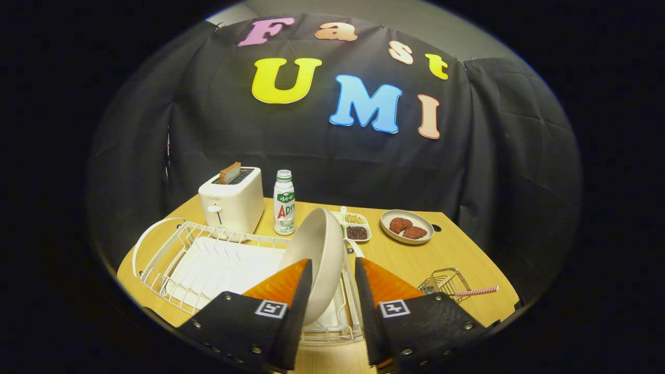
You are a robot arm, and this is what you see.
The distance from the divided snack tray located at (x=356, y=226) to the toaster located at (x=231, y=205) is 36.2 cm.
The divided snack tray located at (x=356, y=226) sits 51.8 cm from the camera.
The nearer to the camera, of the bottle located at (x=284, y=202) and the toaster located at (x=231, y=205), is the toaster.
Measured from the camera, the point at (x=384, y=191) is 84.6 cm away.
